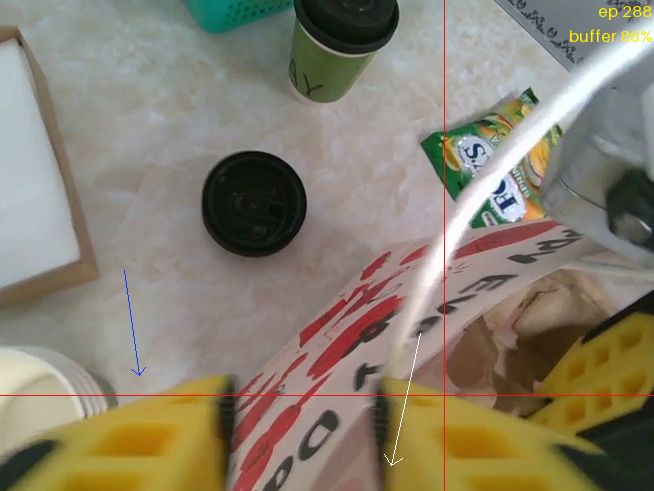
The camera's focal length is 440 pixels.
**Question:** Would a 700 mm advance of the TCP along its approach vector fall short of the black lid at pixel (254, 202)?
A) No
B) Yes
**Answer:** A

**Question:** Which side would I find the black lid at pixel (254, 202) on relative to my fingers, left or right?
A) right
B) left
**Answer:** B

